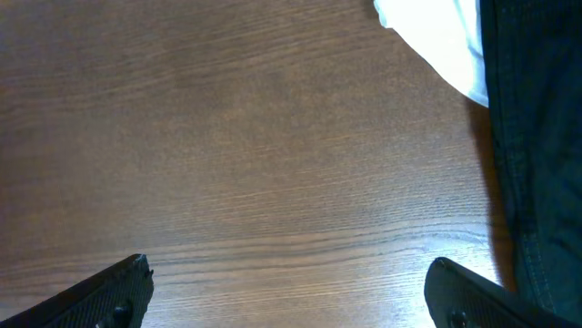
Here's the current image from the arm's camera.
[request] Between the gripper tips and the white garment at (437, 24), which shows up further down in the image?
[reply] The gripper tips.
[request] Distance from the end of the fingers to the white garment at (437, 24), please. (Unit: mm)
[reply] 227 millimeters.
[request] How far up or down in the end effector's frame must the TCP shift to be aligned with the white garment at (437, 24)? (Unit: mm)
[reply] 75 millimeters up.
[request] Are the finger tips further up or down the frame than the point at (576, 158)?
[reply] Down.
